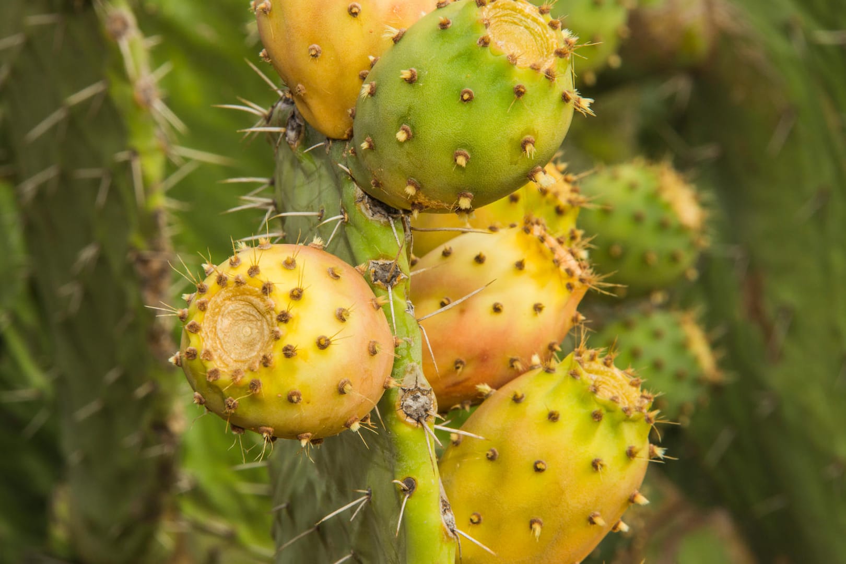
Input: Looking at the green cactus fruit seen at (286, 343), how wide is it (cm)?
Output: To fit around the green cactus fruit seen at (286, 343), the fingers should spread 5.3 cm.
